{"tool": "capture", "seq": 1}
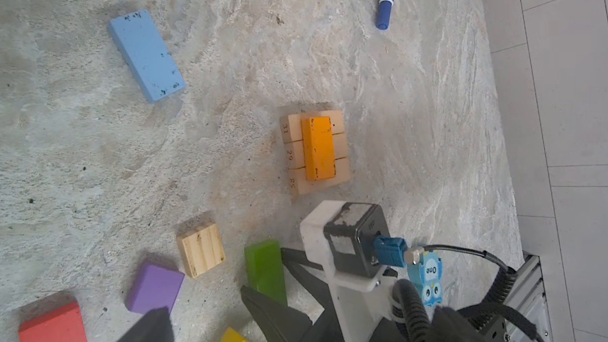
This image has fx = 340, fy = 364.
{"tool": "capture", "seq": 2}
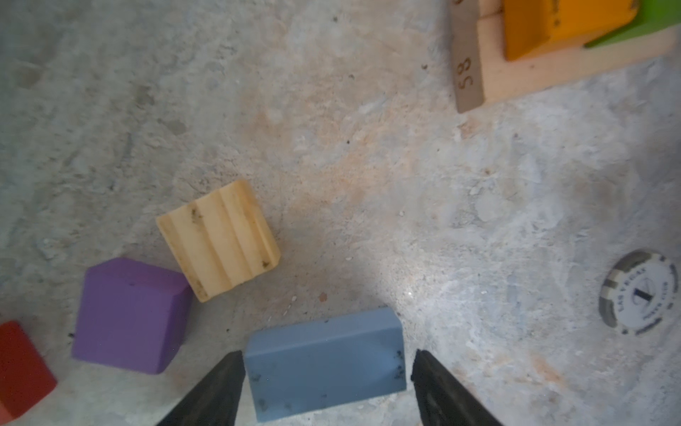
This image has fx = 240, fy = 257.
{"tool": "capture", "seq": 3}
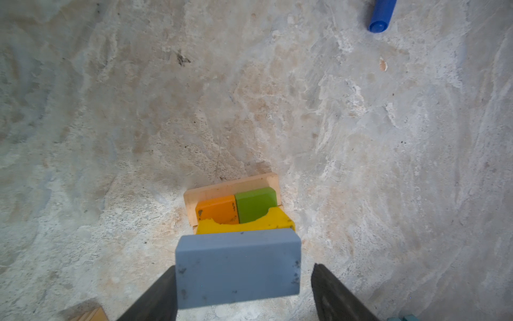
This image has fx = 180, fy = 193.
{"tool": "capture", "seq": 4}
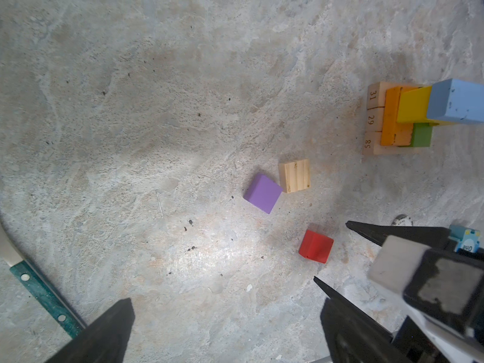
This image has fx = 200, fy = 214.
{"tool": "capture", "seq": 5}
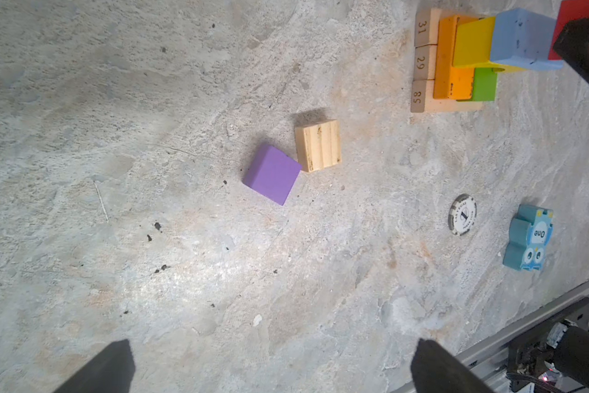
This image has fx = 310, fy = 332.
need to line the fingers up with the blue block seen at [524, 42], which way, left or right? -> right
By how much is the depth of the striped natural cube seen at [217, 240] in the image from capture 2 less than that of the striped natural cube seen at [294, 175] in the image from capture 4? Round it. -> 14 cm
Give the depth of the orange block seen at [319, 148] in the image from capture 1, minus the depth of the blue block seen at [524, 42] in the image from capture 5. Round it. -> 13 cm
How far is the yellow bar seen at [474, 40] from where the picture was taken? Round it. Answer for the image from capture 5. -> about 22 cm
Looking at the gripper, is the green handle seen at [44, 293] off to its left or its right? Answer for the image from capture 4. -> left
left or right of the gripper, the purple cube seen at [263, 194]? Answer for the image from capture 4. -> right
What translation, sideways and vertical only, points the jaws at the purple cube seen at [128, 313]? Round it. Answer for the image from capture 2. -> left 7 cm; up 3 cm
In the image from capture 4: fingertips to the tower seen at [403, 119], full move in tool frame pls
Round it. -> right 19 cm; up 6 cm; forward 16 cm
